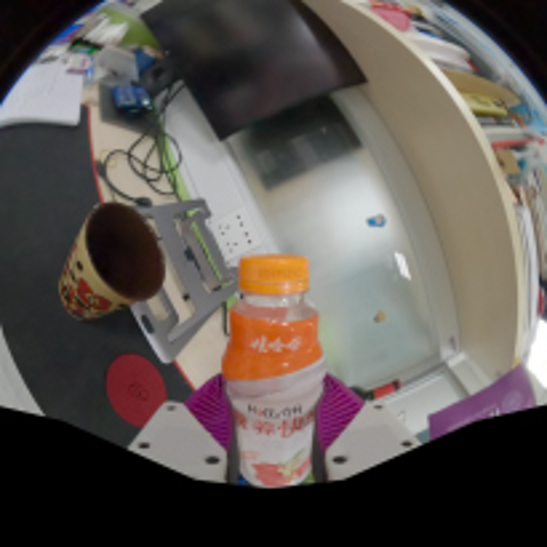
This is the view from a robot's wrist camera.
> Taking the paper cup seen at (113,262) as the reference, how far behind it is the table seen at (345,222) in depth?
24.0 cm
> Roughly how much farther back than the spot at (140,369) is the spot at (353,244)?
23.1 cm
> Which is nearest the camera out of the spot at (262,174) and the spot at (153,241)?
The spot at (153,241)
